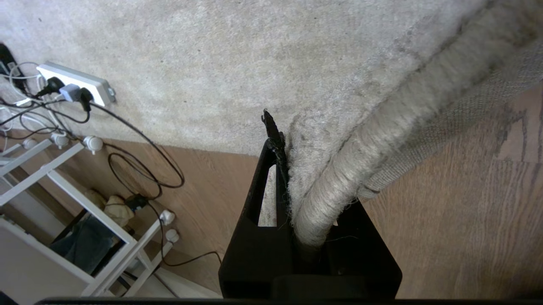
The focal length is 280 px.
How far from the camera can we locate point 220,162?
2.118ft

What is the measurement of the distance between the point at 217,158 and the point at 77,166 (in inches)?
34.25

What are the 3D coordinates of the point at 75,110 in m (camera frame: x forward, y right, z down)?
(0.765, -0.550, -0.137)

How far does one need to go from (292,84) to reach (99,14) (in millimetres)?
382

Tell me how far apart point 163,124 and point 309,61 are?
0.404 metres

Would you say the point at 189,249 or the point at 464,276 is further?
the point at 189,249

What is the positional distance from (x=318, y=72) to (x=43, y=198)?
80.34 inches

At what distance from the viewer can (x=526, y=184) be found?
36.2 cm

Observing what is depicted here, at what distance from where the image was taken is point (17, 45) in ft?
2.302

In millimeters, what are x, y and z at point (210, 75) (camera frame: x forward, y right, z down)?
(471, -106, -143)

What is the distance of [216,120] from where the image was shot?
54.3 centimetres

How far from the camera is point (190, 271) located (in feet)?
4.704

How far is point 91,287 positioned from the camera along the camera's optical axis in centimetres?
79.7

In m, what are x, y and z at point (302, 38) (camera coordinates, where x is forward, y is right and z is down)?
(0.357, 0.039, -0.156)

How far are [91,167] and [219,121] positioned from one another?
82.6 cm

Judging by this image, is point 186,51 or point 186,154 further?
point 186,154

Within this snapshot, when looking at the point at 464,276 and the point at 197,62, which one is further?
the point at 464,276

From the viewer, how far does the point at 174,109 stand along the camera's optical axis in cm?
58.0

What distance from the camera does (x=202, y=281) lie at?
57.88 inches

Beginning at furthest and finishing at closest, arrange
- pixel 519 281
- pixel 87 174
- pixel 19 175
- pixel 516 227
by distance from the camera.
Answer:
1. pixel 19 175
2. pixel 87 174
3. pixel 519 281
4. pixel 516 227

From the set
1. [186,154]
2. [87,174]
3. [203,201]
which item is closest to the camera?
[186,154]

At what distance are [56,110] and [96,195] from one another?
58.5 centimetres

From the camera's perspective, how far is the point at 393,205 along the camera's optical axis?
1.624 feet
